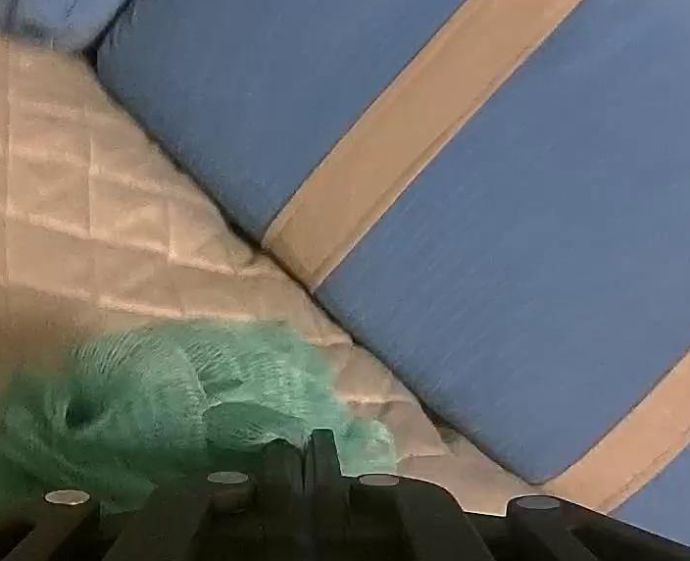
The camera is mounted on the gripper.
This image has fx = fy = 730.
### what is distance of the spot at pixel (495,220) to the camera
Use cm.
36.8

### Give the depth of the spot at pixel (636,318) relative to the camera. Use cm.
36.3

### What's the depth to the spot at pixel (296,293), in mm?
407

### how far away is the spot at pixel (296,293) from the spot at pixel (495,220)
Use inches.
4.6

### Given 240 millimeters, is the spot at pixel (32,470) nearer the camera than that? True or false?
true

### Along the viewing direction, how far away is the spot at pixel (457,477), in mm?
358

